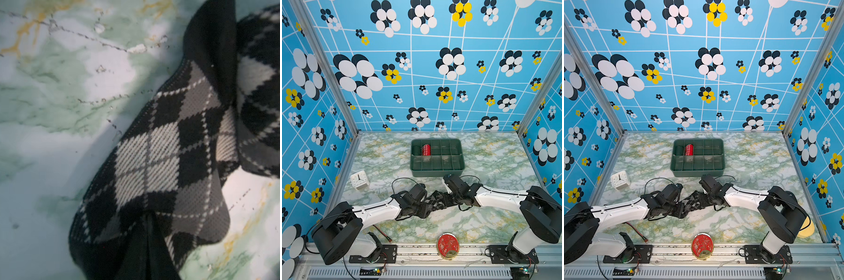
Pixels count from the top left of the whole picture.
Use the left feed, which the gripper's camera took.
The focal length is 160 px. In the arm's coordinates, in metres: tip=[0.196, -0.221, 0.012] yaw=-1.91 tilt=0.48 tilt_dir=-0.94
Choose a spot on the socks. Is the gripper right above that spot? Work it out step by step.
Socks: pixel (166, 155)
Spot straight below the gripper: (141, 215)
Gap right in the picture ≈ 0.008 m
Gap up in the picture ≈ 0.039 m
Picture right, in the arm's axes = (cos(yaw), sin(yaw)) = (cos(-1.91), sin(-1.91)) = (-0.333, -0.943)
Picture up, in the arm's axes = (-sin(yaw), cos(yaw)) = (0.943, -0.333)
Move = gap right × picture right + gap up × picture up = 0.008 × (-0.333, -0.943) + 0.039 × (0.943, -0.333) = (0.034, -0.021) m
New position = tip + move = (0.196, -0.221) + (0.034, -0.021) = (0.230, -0.242) m
Length of the move = √(0.034² + (-0.021)²) = 0.040 m
Lined up (within 0.02 m)? 0.040 ≥ 0.02, so no
